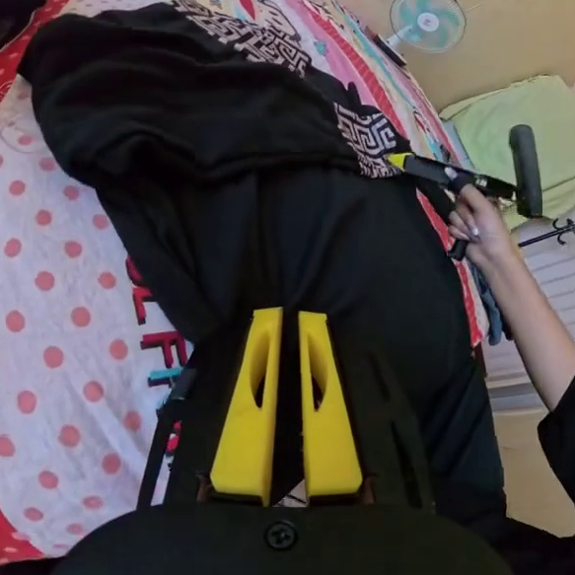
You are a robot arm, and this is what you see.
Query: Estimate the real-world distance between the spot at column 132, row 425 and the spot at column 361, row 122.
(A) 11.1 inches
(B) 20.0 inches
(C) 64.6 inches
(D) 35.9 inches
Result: B
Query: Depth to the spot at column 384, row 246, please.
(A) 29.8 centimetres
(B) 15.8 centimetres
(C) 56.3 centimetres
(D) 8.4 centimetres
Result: A
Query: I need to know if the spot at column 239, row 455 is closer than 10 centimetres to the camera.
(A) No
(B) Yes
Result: B
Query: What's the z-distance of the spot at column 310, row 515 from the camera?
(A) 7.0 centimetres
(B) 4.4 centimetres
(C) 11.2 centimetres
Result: B
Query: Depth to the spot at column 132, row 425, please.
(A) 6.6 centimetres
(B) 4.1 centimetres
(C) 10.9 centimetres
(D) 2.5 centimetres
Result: C
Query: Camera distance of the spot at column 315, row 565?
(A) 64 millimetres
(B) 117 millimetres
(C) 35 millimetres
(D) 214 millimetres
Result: C
